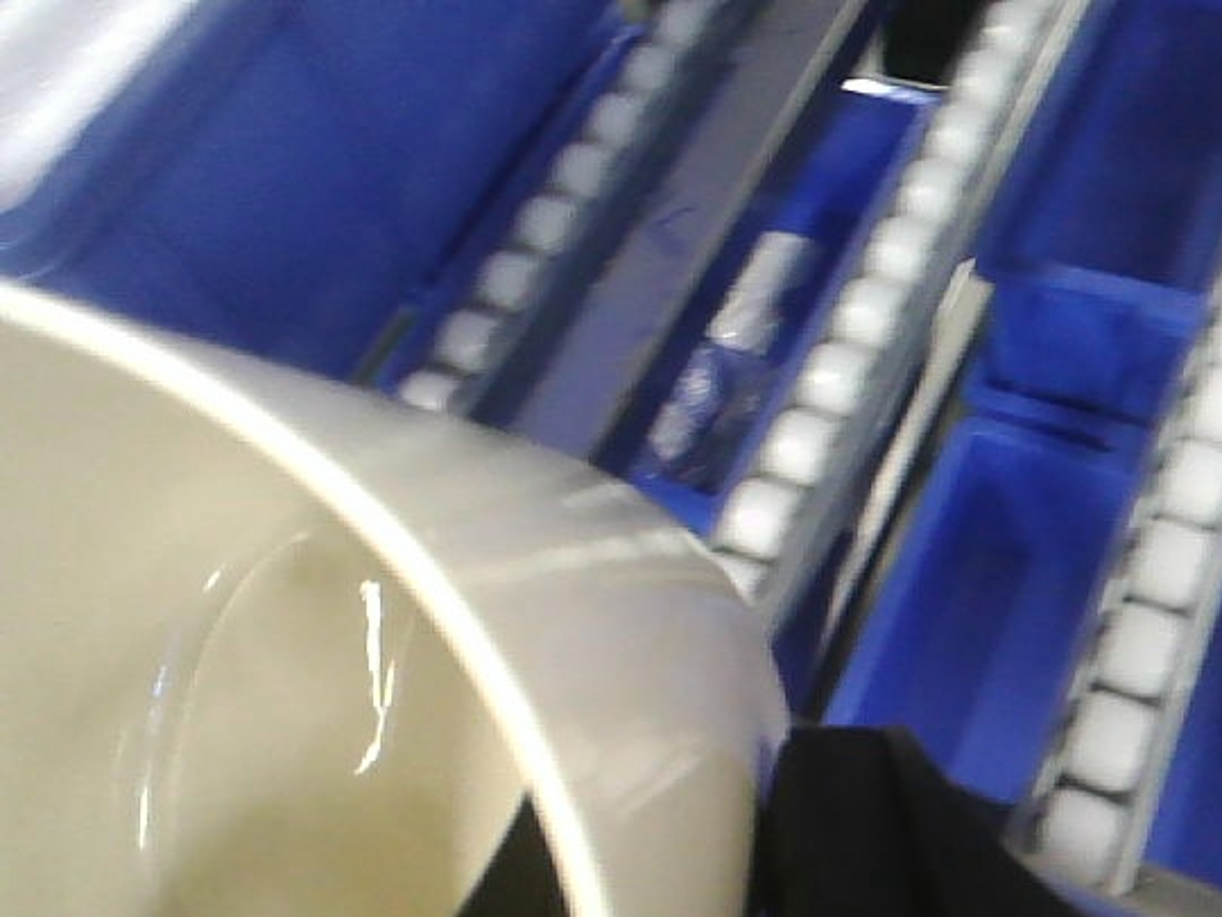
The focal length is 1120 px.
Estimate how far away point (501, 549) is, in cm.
8.9
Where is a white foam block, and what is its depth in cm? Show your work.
Location: (1114, 730)
Endpoints: (1095, 786), (1124, 698)
Size in pixels = sqrt((1124 - 1095)^2 + (786 - 698)^2) = 93 px
Physical size ≈ 3.0 cm
Distance from the camera = focal length * physical size / size in pixels = 1120 * 3.0 / 93 = 36.1 cm
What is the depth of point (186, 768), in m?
0.162
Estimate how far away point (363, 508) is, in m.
0.080
